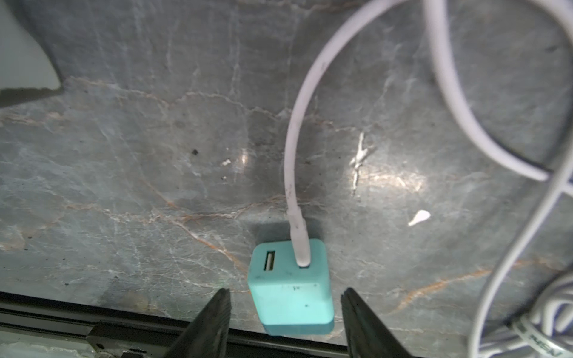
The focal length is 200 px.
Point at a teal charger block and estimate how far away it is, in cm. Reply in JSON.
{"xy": [291, 292], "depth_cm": 9.5}
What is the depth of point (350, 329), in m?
0.082
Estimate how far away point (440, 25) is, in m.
0.061
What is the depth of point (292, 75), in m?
0.073
